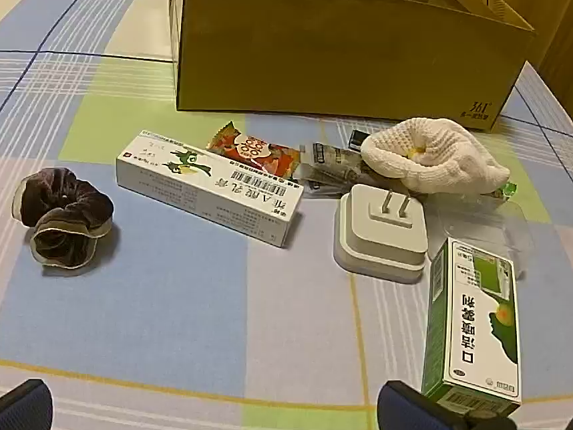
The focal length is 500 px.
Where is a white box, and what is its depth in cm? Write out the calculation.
Location: (246, 199)
Edge pixels: (121, 153), (292, 216)
Size in the image = sqrt((292 - 121)^2 + (216 - 153)^2) = 182 px
Physical size ≈ 12.5 cm
Depth = focal length * physical size / size in the image = 500 * 12.5 / 182 = 34.3 cm
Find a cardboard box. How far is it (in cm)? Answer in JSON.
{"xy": [286, 15], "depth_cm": 35.1}
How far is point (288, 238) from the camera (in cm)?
34.1
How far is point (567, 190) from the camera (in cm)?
43.3
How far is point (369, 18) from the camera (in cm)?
35.6
